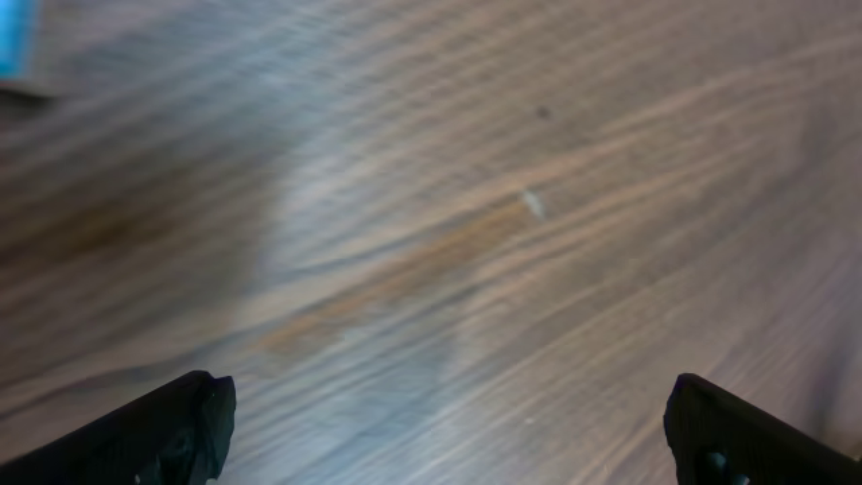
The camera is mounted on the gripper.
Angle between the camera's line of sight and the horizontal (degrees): 63
